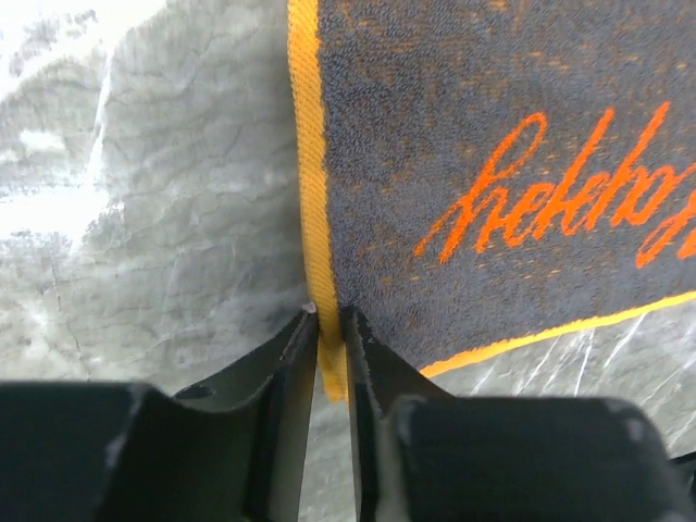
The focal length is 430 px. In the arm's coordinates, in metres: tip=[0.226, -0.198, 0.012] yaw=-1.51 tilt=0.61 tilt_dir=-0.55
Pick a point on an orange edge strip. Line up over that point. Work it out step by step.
Orange edge strip: at (312, 151)
Going straight down, the gripper lands at: (329, 314)
Offset right in the image ≈ -0.006 m
Offset up in the image ≈ 0.055 m
Image right, in the arm's axes = (cos(yaw), sin(yaw)) = (cos(-1.51), sin(-1.51)) = (0.061, -0.998)
Image up, in the arm's axes = (-sin(yaw), cos(yaw)) = (0.998, 0.061)
Move = offset right × image right + offset up × image up = -0.006 × (0.061, -0.998) + 0.055 × (0.998, 0.061) = (0.055, 0.009) m
Target = tip + move = (0.226, -0.198) + (0.055, 0.009) = (0.281, -0.189) m
Length of the move = √(0.055² + 0.009²) = 0.056 m
Already lined up (within 0.02 m)? 0.056 ≥ 0.02, so no
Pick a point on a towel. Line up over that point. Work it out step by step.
Towel: at (496, 149)
Going straight down, the gripper lands at: (329, 314)
Offset right in the image ≈ 0.058 m
Offset up in the image ≈ 0.055 m
Image right, in the arm's axes = (cos(yaw), sin(yaw)) = (cos(-1.51), sin(-1.51)) = (0.061, -0.998)
Image up, in the arm's axes = (-sin(yaw), cos(yaw)) = (0.998, 0.061)
Move = offset right × image right + offset up × image up = 0.058 × (0.061, -0.998) + 0.055 × (0.998, 0.061) = (0.058, -0.055) m
Target = tip + move = (0.226, -0.198) + (0.058, -0.055) = (0.284, -0.253) m
Length of the move = √(0.058² + (-0.055)²) = 0.080 m
Already lined up (within 0.02 m)? 0.080 ≥ 0.02, so no
